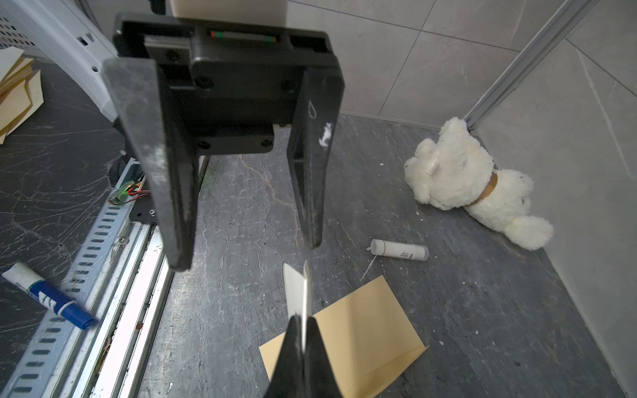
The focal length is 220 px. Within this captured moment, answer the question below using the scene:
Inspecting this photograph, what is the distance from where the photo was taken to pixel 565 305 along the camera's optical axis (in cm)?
40.8

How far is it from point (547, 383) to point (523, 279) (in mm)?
152

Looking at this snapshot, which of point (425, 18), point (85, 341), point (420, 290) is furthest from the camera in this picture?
point (425, 18)

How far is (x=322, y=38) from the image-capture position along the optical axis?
0.126m

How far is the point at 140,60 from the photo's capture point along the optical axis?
9.2cm

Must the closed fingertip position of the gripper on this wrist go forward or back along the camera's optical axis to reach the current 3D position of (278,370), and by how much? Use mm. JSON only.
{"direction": "back", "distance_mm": 30}

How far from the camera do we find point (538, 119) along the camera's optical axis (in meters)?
0.528

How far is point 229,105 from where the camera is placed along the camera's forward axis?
12.3 cm

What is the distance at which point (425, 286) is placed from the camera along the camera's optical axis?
382 mm

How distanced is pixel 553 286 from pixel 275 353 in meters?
0.529

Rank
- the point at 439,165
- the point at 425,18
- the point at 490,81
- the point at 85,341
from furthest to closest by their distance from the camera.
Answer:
the point at 490,81 > the point at 425,18 > the point at 439,165 > the point at 85,341

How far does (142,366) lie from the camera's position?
0.893ft

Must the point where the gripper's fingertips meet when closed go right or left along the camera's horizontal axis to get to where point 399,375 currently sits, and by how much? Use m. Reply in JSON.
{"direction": "right", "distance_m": 0.134}

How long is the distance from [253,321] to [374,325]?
18.0cm

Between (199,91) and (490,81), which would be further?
(490,81)

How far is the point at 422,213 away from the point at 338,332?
284 mm

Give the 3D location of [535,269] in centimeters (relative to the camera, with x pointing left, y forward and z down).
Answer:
(-45.5, 43.8, 12.8)

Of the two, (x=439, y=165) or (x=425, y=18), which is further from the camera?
(x=425, y=18)

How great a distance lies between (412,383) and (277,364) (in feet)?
1.137

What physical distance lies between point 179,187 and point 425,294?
16.19 inches

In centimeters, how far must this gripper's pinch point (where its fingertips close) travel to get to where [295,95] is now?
10.8

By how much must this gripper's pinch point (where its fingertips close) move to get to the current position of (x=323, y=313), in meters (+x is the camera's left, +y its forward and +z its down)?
(-0.030, 0.240, 0.110)

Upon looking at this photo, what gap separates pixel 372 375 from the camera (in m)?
0.302

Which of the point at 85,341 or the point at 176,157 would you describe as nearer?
the point at 176,157

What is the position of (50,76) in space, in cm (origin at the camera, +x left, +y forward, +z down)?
(55.7, 48.9, -25.4)

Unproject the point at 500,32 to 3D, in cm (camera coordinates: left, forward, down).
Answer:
(-45.3, 51.5, -36.2)

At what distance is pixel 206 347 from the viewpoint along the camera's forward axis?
292mm
